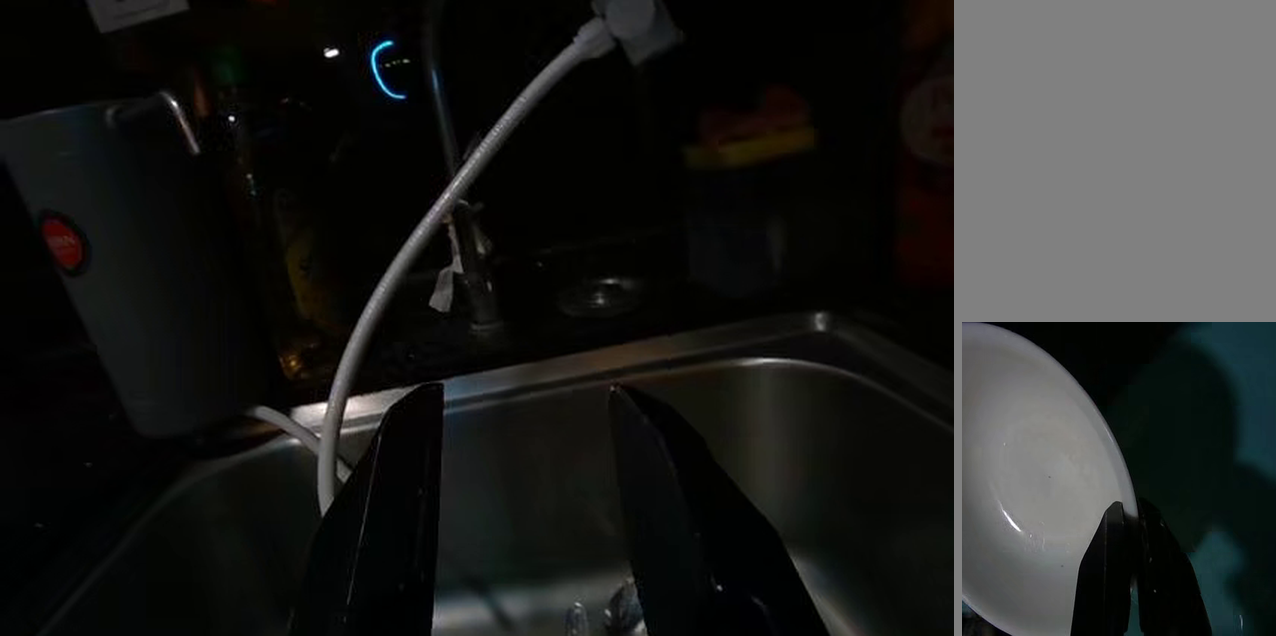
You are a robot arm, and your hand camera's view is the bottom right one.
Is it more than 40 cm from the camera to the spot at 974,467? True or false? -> False
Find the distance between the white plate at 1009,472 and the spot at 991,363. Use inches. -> 2.5
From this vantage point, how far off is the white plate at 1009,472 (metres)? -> 0.150
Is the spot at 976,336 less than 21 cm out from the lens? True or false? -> True
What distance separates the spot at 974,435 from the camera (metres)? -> 0.141
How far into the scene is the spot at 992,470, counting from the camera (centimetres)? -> 15.3
